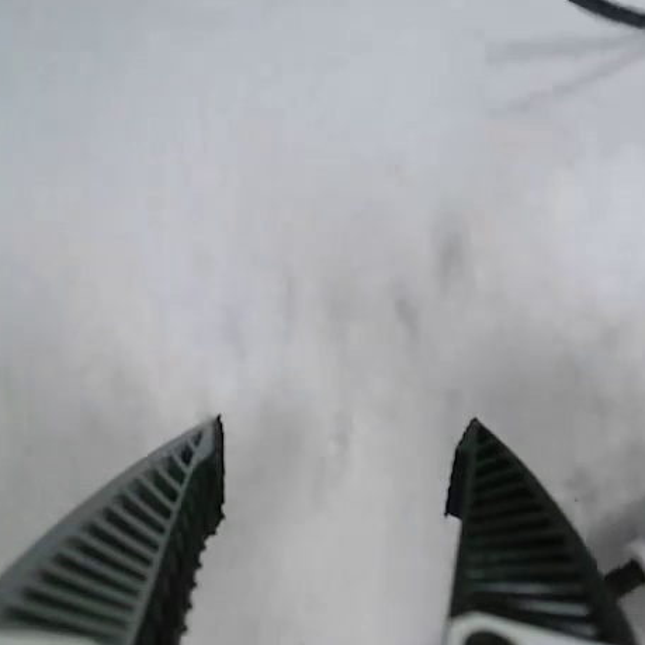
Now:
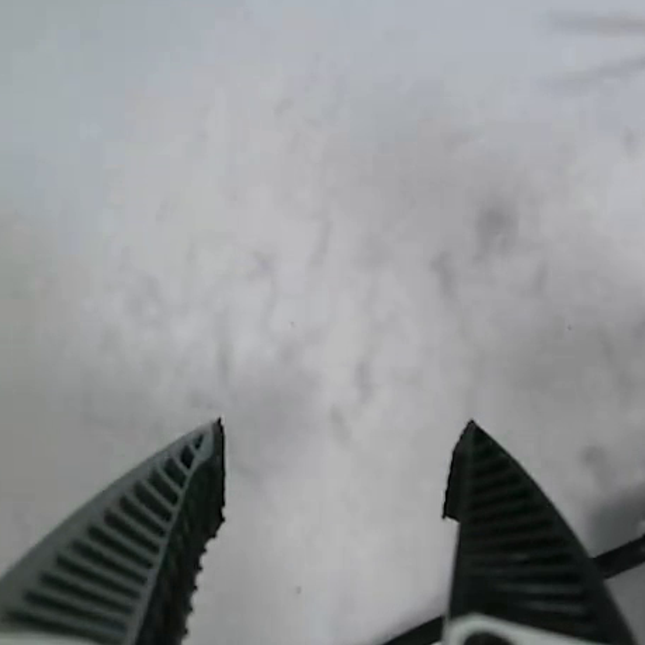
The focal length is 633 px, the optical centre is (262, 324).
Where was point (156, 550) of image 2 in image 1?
on the gripper
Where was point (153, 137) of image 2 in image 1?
[121, 217]
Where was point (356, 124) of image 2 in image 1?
[309, 175]
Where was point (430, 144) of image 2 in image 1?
[382, 183]
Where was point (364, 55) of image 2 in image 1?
[309, 110]
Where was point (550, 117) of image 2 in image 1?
[493, 139]
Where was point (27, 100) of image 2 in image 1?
[2, 201]
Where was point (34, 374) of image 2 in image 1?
[31, 462]
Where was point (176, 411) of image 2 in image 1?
hidden
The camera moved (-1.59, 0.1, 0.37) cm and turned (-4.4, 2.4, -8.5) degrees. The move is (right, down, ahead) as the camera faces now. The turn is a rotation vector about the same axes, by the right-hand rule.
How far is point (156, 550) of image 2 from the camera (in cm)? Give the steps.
Same point in image 1: it moves with the camera, so can't triangulate
Depth by eye ~ 9.3 cm
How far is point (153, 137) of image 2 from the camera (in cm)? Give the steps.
Same point in image 1: (121, 217)
Lens distortion: small
Corrected for the turn = (121, 217) rotated by (4.4, -2.4, 8.5) degrees = (112, 143)
Parallax in x = 112 - 153 = -41 px
Pixels from centre = 112 - 262 = -150 px
Depth = (focal length * move right - pixels from centre * move ahead) / parallax = (633 * (-1.59) - (-150) * 0.37) / (-41) = (-1006.47 - (-55.5)) / (-41) = -950.97 / (-41) = 23.2 cm
